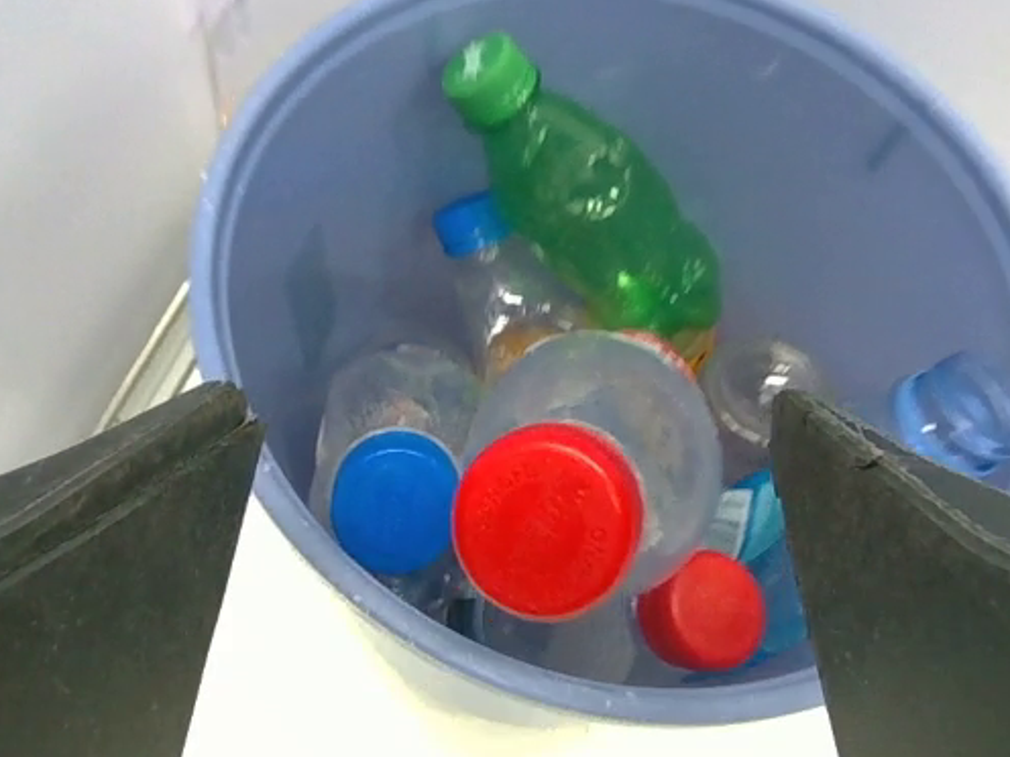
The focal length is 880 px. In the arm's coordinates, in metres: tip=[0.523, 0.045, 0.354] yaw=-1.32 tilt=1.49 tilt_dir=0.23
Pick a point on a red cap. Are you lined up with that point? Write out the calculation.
Red cap: at (550, 497)
Going straight down, the gripper lands at: (421, 725)
Offset right in the image ≈ 0.009 m
Offset up in the image ≈ -0.012 m (as if seen from straight overhead; perspective puts the point's pixel above the landing spot)
Image right, in the arm's axes = (cos(yaw), sin(yaw)) = (cos(-1.32), sin(-1.32)) = (0.248, -0.969)
Image up, in the arm's axes = (-sin(yaw), cos(yaw)) = (0.969, 0.248)
Move = offset right × image right + offset up × image up = 0.009 × (0.248, -0.969) + (-0.012) × (0.969, 0.248) = (-0.009, -0.012) m
Goal = tip + move = (0.523, 0.045) + (-0.009, -0.012) = (0.514, 0.033) m
Distance to move = √((-0.009)² + (-0.012)²) = 0.015 m
Lined up (within 0.02 m)? 0.015 < 0.02, so yes
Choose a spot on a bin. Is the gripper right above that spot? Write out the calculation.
Bin: at (850, 200)
Going straight down, the gripper lands at: (421, 725)
Offset right in the image ≈ 0.121 m
Offset up in the image ≈ 0.124 m
Image right, in the arm's axes = (cos(yaw), sin(yaw)) = (cos(-1.32), sin(-1.32)) = (0.248, -0.969)
Image up, in the arm's axes = (-sin(yaw), cos(yaw)) = (0.969, 0.248)
Move = offset right × image right + offset up × image up = 0.121 × (0.248, -0.969) + 0.124 × (0.969, 0.248) = (0.150, -0.086) m
Goal = tip + move = (0.523, 0.045) + (0.150, -0.086) = (0.673, -0.041) m
Distance to move = √(0.150² + (-0.086)²) = 0.173 m
Lined up (within 0.02 m)? 0.173 ≥ 0.02, so no
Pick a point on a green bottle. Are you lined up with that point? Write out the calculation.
Green bottle: at (581, 190)
Going straight down, the gripper lands at: (421, 725)
Offset right in the image ≈ 0.034 m
Offset up in the image ≈ 0.137 m
Image right, in the arm's axes = (cos(yaw), sin(yaw)) = (cos(-1.32), sin(-1.32)) = (0.248, -0.969)
Image up, in the arm's axes = (-sin(yaw), cos(yaw)) = (0.969, 0.248)
Move = offset right × image right + offset up × image up = 0.034 × (0.248, -0.969) + 0.137 × (0.969, 0.248) = (0.141, 0.001) m
Goal = tip + move = (0.523, 0.045) + (0.141, 0.001) = (0.664, 0.046) m
Distance to move = √(0.141² + 0.001²) = 0.141 m
Lined up (within 0.02 m)? 0.141 ≥ 0.02, so no
